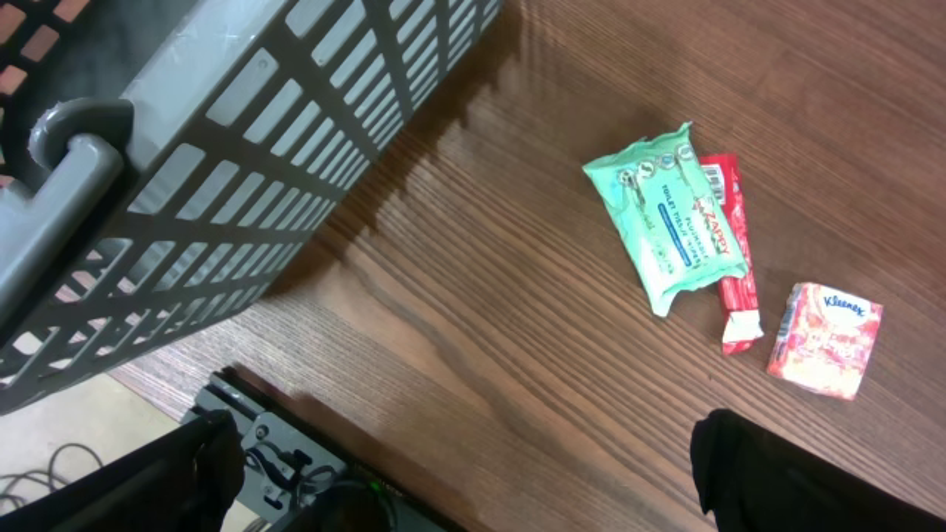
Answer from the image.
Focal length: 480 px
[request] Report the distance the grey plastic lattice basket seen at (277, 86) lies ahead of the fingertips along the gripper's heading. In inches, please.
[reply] 3.8
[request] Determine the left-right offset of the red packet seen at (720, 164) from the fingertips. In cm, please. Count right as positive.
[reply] 19.0
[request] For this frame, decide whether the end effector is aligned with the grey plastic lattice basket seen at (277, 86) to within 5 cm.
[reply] Nope
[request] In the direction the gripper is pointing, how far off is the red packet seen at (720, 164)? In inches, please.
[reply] 11.6
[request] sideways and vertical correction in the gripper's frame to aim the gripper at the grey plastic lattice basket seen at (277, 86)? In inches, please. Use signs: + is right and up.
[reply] -2.5, 2.2
